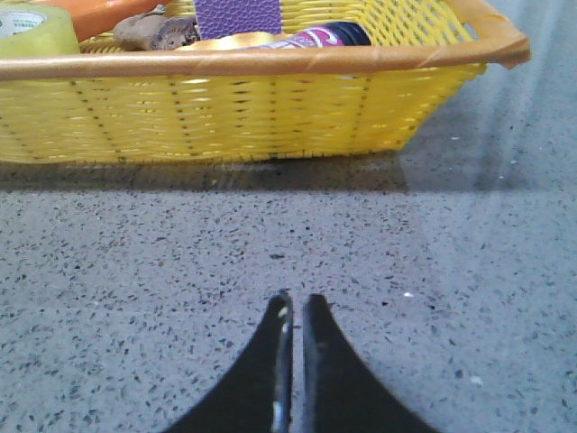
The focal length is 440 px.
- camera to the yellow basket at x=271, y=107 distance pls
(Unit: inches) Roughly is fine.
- 8 inches
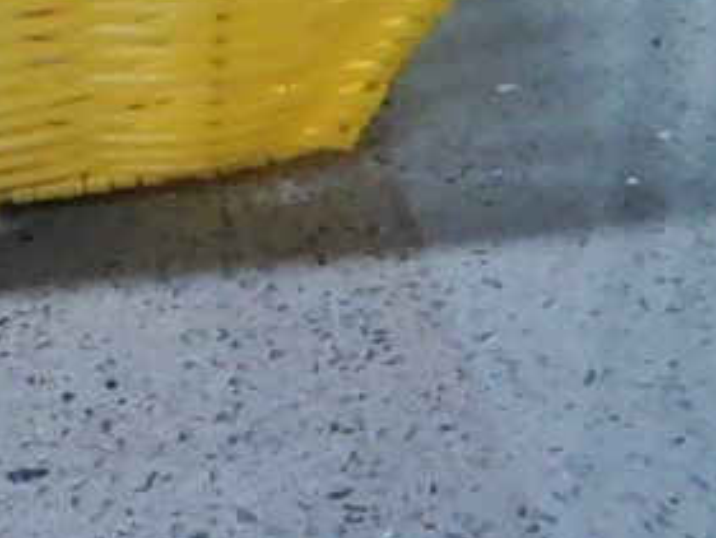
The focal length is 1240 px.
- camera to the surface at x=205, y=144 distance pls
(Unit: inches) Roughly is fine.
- 9 inches
